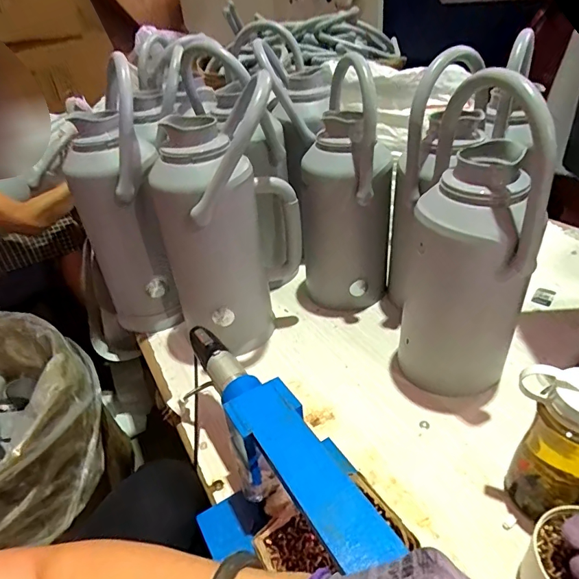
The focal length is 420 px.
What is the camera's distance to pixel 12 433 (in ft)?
3.26

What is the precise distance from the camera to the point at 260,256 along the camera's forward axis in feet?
2.51

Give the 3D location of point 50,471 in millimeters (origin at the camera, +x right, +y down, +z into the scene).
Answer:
(-443, 338, 780)

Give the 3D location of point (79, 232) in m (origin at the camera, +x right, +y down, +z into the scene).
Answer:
(-0.652, -0.176, 1.309)

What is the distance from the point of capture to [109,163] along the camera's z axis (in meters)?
0.66

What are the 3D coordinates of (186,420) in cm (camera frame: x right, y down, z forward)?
(-16.1, 20.7, 66.2)

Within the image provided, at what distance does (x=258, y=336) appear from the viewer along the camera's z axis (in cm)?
77.5

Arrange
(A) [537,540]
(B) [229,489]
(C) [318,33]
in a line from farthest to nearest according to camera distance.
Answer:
(C) [318,33] → (B) [229,489] → (A) [537,540]

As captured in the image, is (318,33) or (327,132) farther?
(318,33)

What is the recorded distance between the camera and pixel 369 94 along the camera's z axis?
60.1 cm

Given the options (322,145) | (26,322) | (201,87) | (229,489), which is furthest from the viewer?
(26,322)

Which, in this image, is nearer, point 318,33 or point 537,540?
point 537,540

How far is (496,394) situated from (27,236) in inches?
46.21

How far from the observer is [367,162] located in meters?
0.64

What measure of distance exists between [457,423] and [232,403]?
0.35 m

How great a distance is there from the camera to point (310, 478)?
405mm

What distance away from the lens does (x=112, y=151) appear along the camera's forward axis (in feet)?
2.13

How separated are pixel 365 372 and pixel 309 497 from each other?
12.88 inches

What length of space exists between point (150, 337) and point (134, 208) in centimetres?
26.0

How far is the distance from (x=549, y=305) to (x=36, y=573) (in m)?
0.86

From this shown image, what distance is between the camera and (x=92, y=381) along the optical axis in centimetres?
104.1

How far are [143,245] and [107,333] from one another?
2.437 feet

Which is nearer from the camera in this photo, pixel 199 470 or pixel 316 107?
pixel 199 470
